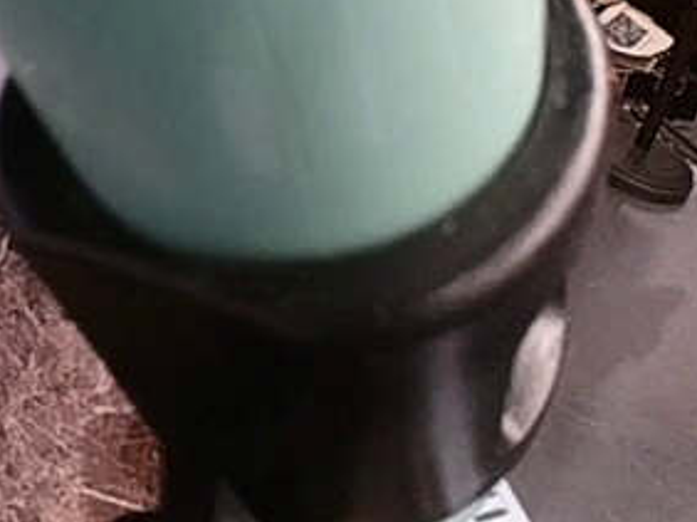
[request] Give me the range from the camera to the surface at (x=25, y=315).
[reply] Estimated at 40.0 cm.
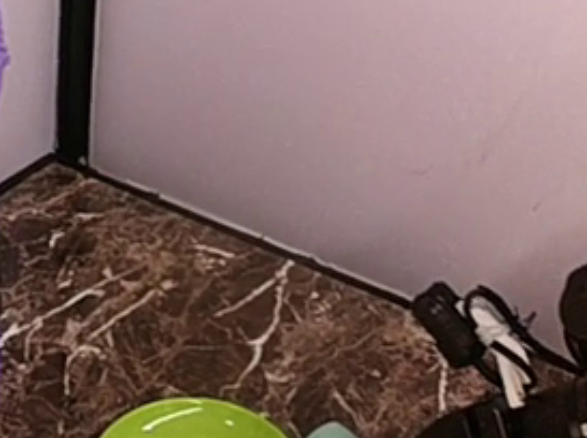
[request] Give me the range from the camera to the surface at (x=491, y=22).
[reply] Estimated at 61.8 cm.
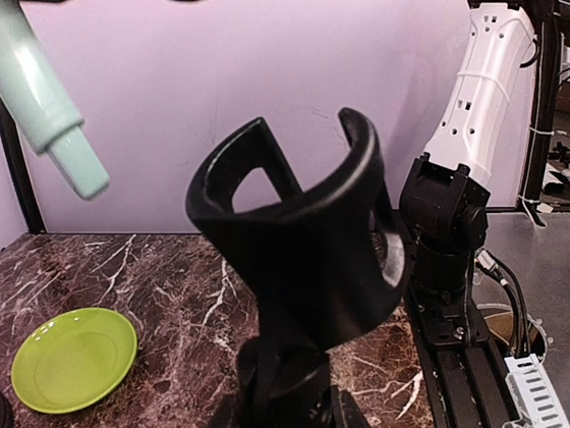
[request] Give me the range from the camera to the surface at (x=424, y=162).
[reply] Estimated at 32.4 cm.
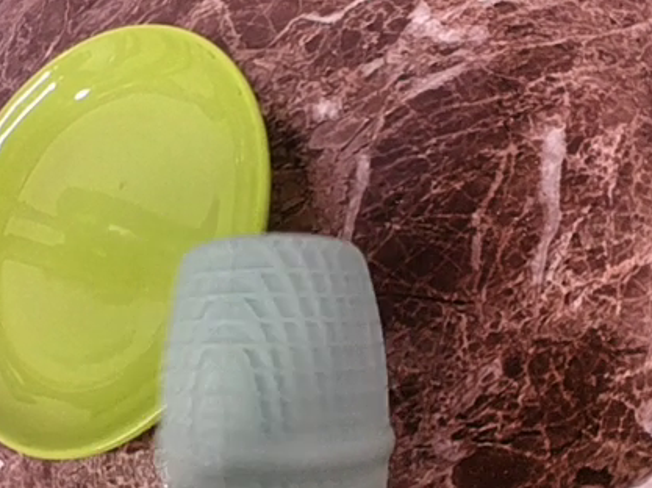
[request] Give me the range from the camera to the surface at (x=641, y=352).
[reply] Estimated at 11.0 cm.
